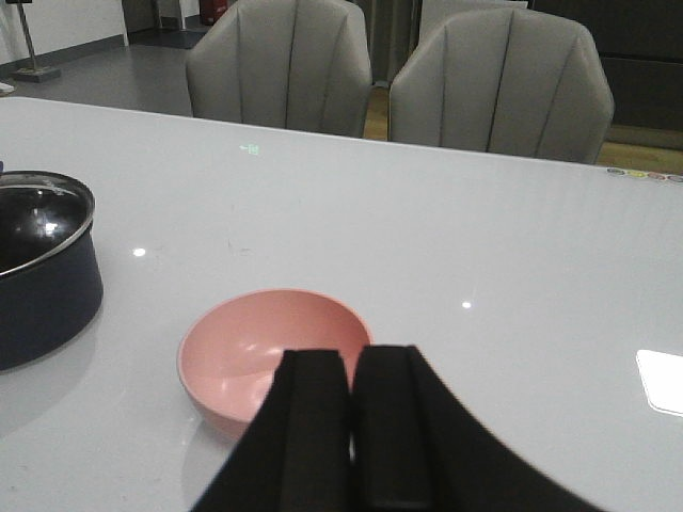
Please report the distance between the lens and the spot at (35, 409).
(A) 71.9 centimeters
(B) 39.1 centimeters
B
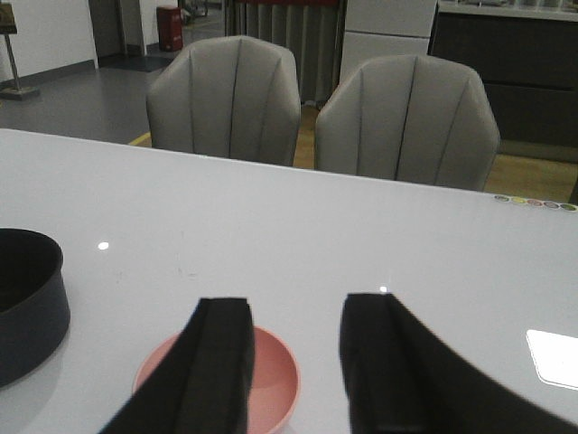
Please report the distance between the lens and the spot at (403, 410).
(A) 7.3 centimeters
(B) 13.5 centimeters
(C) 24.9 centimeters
A
